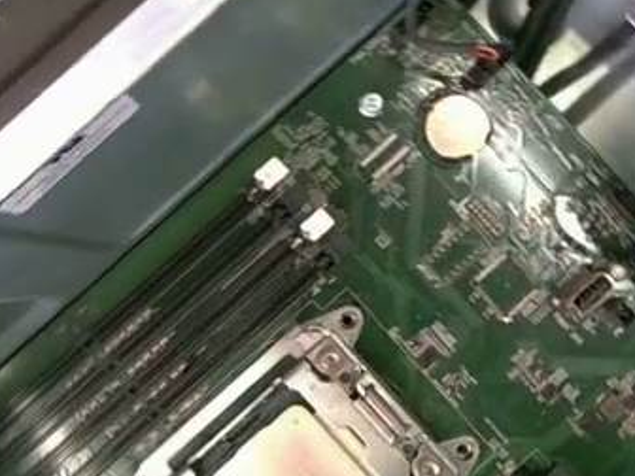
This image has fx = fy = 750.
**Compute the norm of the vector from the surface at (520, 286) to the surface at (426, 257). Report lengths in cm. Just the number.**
3.2

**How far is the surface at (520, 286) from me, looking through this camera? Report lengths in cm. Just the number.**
24.4

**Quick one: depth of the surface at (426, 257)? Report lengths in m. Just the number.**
0.242

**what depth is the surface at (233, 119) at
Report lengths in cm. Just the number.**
20.4

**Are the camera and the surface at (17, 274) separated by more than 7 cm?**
Yes

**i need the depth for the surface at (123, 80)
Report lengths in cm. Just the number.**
9.1

